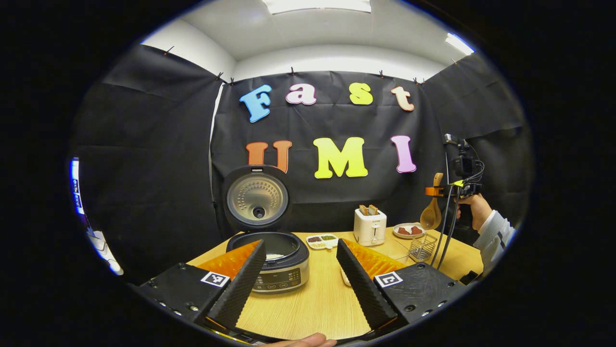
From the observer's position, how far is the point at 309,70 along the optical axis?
1142mm

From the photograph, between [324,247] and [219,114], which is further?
[219,114]

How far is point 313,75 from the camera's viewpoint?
1.085 meters

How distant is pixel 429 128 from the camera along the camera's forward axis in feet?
2.950

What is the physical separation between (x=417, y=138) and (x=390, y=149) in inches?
10.89

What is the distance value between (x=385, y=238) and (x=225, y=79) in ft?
6.252

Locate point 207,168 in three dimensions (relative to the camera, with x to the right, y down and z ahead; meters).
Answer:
(-0.678, -0.043, 0.902)

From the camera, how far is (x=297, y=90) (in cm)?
109.6

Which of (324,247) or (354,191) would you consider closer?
(324,247)

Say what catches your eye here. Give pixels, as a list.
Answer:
- rice cooker (274,262)
- wire chopstick holder (422,246)

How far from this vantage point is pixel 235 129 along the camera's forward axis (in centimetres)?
106.5

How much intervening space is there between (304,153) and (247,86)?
90.1 cm

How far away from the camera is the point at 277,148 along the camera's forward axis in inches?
41.21

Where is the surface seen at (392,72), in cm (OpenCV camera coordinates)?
(86.2, -115.8, 102.6)

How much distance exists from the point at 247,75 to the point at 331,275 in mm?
1830

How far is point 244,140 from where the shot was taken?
1.060 metres

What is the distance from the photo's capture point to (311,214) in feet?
3.259
